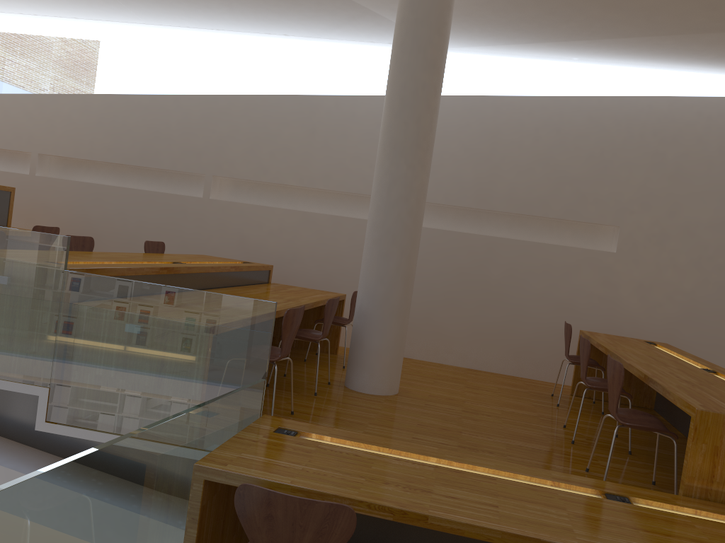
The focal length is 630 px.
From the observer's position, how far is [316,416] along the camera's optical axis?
3941mm

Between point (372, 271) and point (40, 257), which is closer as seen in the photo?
point (40, 257)

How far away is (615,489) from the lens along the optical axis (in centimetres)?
264

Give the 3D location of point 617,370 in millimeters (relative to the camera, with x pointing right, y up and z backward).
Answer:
(1313, -512, -3229)

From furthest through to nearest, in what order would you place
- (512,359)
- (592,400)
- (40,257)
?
(512,359) → (592,400) → (40,257)

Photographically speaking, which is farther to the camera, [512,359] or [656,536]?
[512,359]

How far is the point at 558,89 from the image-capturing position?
6.38 m

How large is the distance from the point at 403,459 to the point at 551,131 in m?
4.58

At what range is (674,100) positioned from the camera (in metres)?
6.07

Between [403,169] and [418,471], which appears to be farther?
[403,169]

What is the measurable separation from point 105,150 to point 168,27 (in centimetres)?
156

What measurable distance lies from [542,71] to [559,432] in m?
3.79

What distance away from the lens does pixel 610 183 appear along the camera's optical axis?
6.19 metres

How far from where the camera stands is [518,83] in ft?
21.2

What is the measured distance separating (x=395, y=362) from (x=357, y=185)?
2.49 m

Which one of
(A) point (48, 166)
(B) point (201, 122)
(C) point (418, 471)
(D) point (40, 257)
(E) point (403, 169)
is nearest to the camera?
(C) point (418, 471)

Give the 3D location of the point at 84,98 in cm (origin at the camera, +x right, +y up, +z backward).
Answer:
(-320, 199, -723)

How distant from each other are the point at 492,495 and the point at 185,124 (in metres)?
5.81

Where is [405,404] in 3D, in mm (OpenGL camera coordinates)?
(312, -968, -4576)

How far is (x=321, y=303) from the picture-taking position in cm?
526

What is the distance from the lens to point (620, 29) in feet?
17.4

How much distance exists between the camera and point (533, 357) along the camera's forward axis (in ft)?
20.8

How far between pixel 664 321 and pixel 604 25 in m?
2.84
